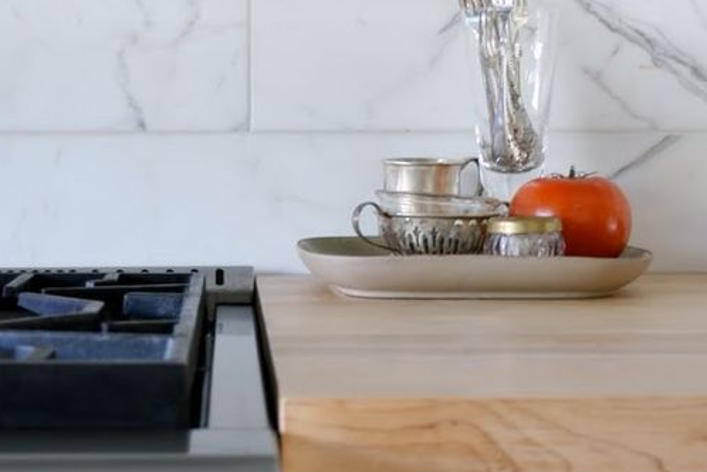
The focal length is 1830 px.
longest dimension the red tomato at (579, 212)
Measure in meters. Reply in plain English.
Roughly 0.09 m.
In the real world, how wide is the glass tumbler at (511, 86)? Measure in meters. Reply in plain English.
About 0.06 m across.
Estimate how far from the lens the white serving platter at (463, 272) is. Measure in meters. Reply in plain English.
Depth: 1.26 m.
Estimate depth: the red tomato at (579, 212). Measure in meters. Reply in plain English.
1.32 m.
I'd like the distance from the camera to the silver cup at (433, 177). Measure in meters. Reply in plain English.
Somewhere near 1.32 m.
how far apart the bundle of forks in glass at (501, 64) and the silver cup at (433, 177)
Measure in meters. Reply in plain English.
About 0.12 m, straight-line.
